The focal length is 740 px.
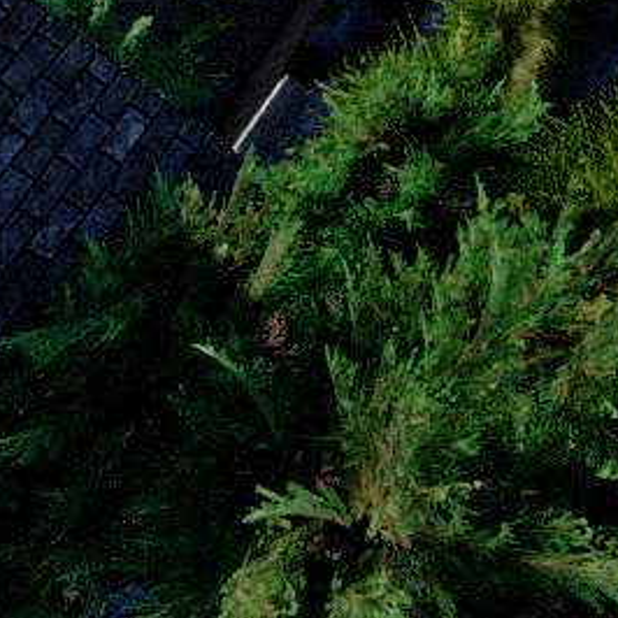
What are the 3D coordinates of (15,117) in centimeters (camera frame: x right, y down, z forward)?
(-188, -125, 472)

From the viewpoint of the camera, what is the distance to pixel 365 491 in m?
2.28

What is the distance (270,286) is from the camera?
3744mm

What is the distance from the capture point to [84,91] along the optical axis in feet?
16.0

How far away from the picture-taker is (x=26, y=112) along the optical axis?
4.75 meters

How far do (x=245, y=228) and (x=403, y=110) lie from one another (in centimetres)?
112

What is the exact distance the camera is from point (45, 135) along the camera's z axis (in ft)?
15.8

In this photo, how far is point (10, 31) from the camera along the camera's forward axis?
465 cm

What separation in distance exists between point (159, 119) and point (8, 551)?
2.81 meters

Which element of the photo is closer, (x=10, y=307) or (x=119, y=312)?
(x=119, y=312)

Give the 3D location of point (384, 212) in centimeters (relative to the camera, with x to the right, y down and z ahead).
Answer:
(39, -51, 375)

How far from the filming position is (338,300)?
4080mm

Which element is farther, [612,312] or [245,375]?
[245,375]

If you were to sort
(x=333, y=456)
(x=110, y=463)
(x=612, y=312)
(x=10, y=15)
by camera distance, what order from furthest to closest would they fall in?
(x=10, y=15), (x=110, y=463), (x=333, y=456), (x=612, y=312)

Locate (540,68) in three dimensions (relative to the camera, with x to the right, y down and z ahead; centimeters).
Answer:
(194, -204, 592)

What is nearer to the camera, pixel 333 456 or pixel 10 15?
pixel 333 456

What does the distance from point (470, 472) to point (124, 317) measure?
187 cm

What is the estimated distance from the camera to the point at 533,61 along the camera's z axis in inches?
238

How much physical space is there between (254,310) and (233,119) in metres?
20.0

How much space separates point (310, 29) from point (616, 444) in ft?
72.4

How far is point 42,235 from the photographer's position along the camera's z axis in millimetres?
4868

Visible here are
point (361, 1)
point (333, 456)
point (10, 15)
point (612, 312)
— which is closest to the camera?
point (612, 312)

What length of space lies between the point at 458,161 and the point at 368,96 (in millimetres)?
663
